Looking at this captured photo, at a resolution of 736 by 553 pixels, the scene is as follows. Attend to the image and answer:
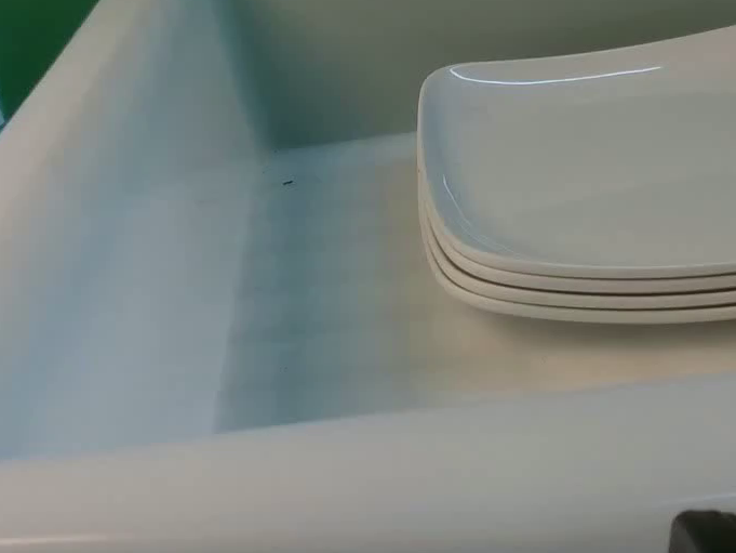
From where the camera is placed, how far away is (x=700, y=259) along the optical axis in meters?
0.373

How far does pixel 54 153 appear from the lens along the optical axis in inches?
11.79

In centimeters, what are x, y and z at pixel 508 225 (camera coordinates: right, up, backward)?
(5.9, 2.1, -41.2)

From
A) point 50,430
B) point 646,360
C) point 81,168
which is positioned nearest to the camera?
point 50,430

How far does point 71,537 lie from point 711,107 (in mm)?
423

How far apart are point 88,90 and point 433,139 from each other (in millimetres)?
190

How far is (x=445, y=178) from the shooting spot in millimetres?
444

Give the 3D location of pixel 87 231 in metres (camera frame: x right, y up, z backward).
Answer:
(-0.086, 0.014, -0.302)

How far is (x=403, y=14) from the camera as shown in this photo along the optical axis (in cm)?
58.7

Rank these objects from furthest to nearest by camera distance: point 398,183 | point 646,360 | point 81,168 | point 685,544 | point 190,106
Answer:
1. point 398,183
2. point 190,106
3. point 646,360
4. point 81,168
5. point 685,544

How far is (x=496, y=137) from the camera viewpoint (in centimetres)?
49.1

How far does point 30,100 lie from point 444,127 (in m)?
0.223

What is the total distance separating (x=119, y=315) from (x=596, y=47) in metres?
0.388

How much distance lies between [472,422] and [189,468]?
0.047m

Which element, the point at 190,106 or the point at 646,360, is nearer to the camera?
the point at 646,360

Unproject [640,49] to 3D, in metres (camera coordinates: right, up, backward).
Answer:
(0.149, 0.124, -0.539)

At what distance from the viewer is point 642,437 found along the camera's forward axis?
14.8 cm

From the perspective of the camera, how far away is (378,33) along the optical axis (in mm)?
591

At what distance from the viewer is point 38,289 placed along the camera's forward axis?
0.259 metres

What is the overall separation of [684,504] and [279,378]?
0.285m

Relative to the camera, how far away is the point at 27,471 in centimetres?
16.4

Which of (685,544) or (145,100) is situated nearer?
(685,544)

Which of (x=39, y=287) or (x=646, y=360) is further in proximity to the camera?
(x=646, y=360)
